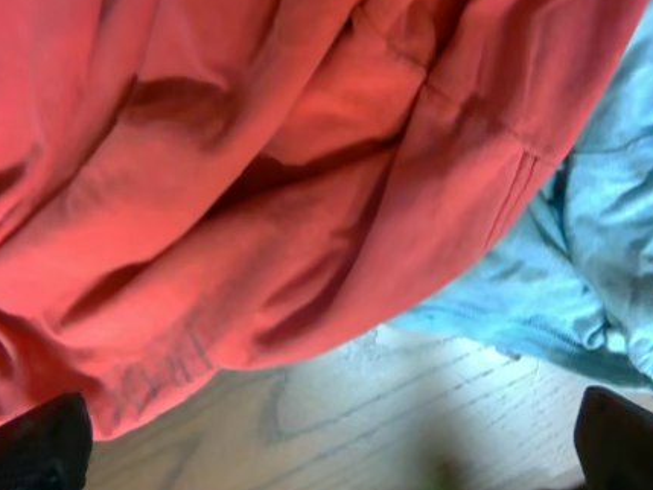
How far from the tips of my gripper is the light-blue cloth garment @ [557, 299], in centimetres? Just the number. 21.9
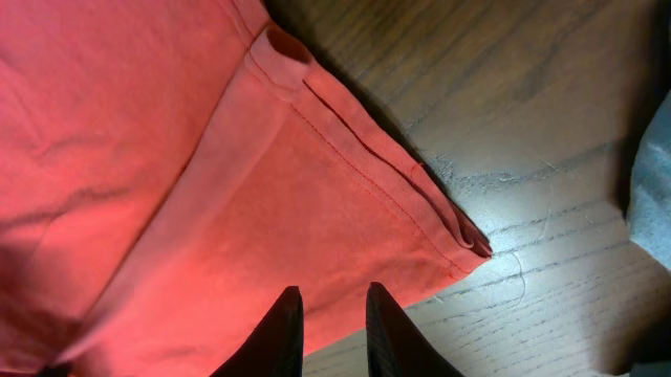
How far from the tips of my gripper is the coral-red soft cloth T-shirt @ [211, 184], in centimetres? Just the number. 13.5
